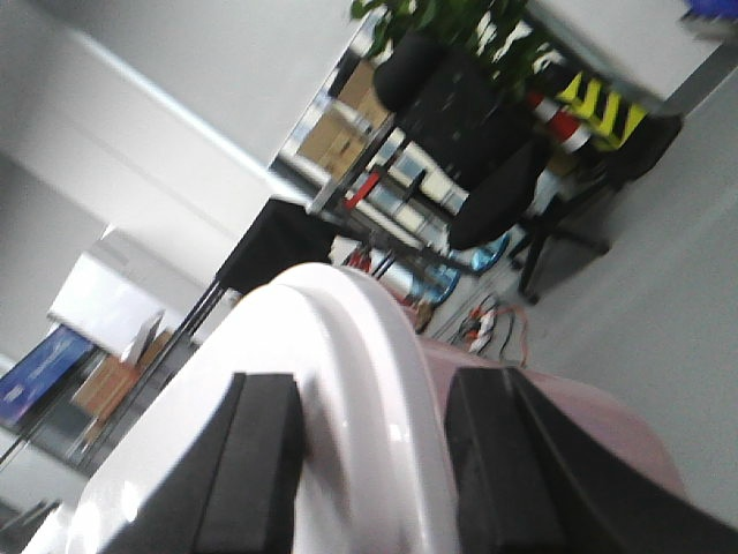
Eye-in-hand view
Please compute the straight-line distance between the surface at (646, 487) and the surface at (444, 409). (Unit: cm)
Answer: 5.4cm
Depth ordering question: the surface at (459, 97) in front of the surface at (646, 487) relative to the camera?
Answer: no
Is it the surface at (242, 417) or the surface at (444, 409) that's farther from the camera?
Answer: the surface at (444, 409)
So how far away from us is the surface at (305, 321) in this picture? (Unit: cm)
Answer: 15.5cm
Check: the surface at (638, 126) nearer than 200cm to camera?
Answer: no
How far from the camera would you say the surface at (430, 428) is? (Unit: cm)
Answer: 12.6cm
